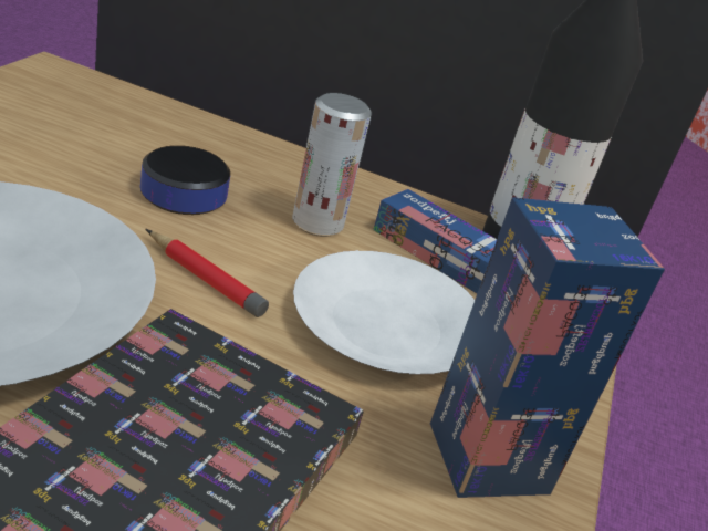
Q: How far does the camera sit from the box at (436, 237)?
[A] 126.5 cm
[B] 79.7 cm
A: [B]
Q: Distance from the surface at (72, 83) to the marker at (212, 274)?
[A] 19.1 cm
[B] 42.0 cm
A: [B]
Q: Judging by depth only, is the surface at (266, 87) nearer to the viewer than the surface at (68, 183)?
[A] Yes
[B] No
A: [B]
